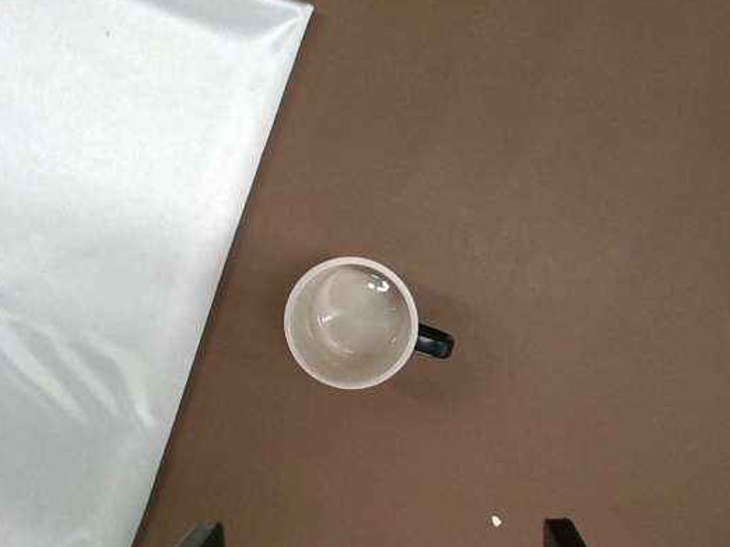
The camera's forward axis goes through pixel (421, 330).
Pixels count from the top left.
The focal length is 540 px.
Q: Starting at the gripper's fingertips, how far do you go along each camera axis (x right, y down, z forward) to get to the small black handle? Answer in cm as x, y, z.
A: 2.1, -5.2, 23.8
Q: What are the components, in cm, of the vector that starts at the fingertips and ends at the mug? Use camera axes x right, y down, z forward.
A: -4.6, -5.9, 29.9
